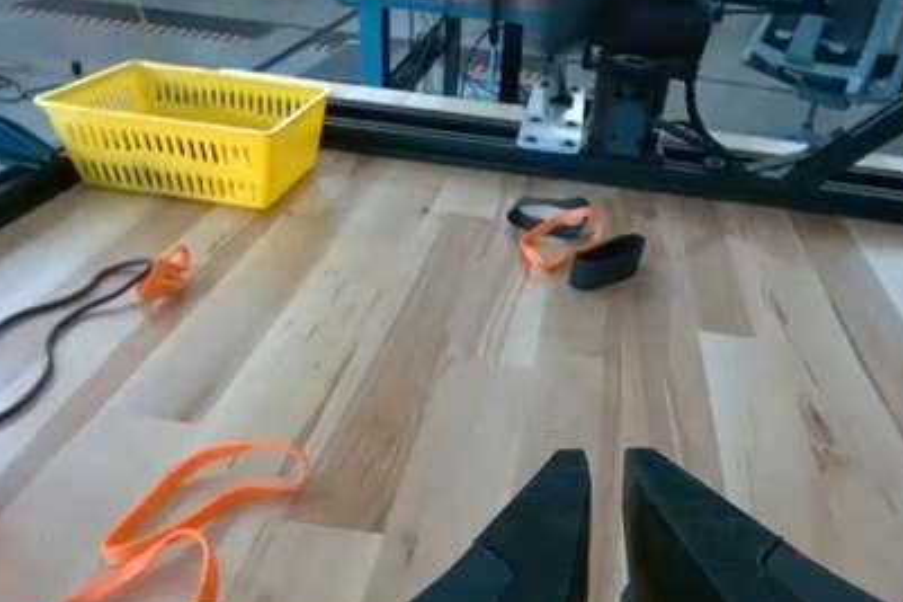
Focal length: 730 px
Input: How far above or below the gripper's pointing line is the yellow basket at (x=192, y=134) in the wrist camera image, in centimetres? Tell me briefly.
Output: Go 3.3 centimeters up.
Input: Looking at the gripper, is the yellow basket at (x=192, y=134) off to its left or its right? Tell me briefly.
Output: Left, I think.
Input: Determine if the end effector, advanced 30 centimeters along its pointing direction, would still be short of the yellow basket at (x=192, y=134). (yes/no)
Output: Yes.
